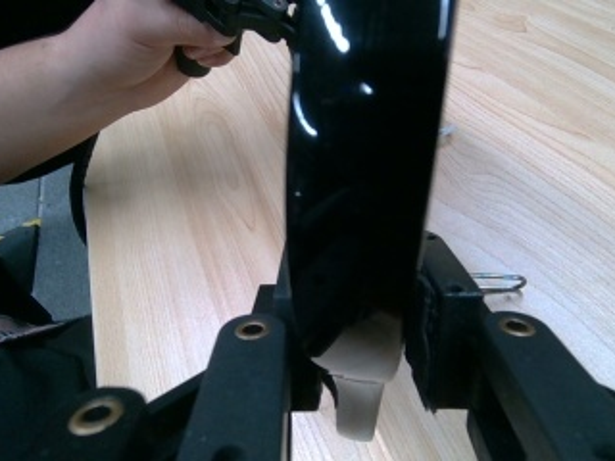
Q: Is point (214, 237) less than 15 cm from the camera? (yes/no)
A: no
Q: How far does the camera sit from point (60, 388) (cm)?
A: Around 32.2 cm.
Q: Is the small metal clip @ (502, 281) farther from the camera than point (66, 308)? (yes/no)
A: no
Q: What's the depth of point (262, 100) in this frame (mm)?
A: Depth: 400 mm.
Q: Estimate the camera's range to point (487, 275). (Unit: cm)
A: 23.1 cm from the camera.
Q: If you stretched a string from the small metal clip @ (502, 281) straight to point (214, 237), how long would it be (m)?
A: Around 0.195 m.
